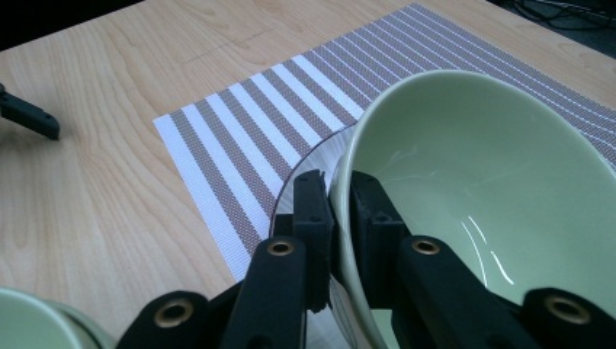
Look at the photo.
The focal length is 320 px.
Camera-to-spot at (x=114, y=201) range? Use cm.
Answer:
22.8
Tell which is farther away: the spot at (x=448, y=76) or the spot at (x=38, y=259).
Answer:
spot at (x=38, y=259)
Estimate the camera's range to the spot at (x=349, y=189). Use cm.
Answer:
9.0
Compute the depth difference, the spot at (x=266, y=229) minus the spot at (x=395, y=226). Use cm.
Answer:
13.6
